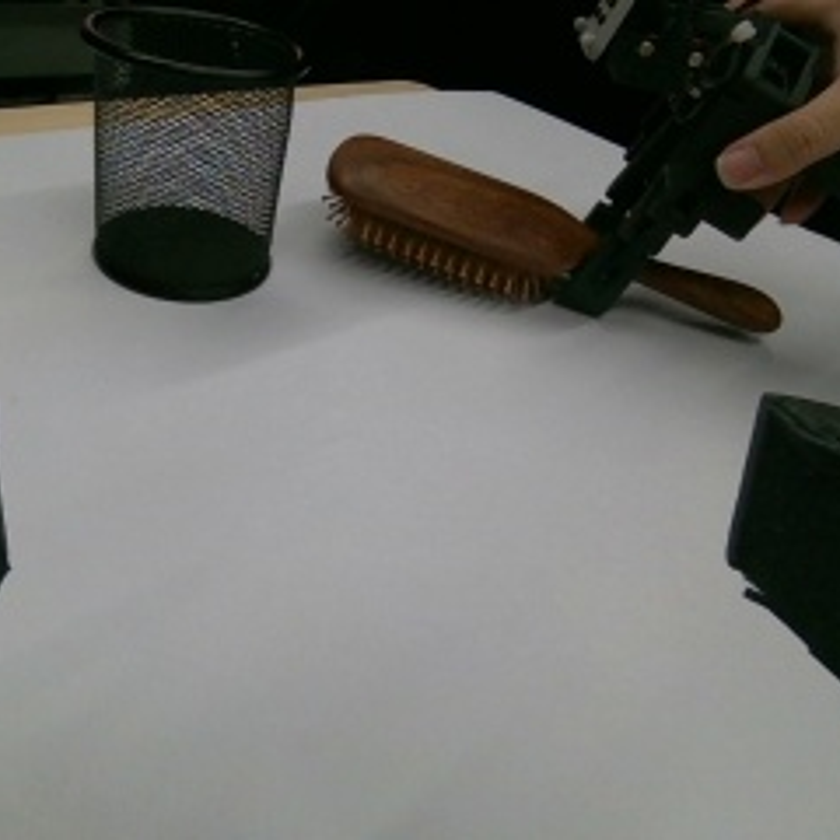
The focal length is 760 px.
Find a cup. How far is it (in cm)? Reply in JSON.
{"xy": [201, 71], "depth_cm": 26.8}
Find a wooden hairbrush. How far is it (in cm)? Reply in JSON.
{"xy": [439, 218], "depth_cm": 36.4}
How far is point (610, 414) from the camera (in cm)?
32.4
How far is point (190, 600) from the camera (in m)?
0.214
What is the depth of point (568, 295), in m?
0.382
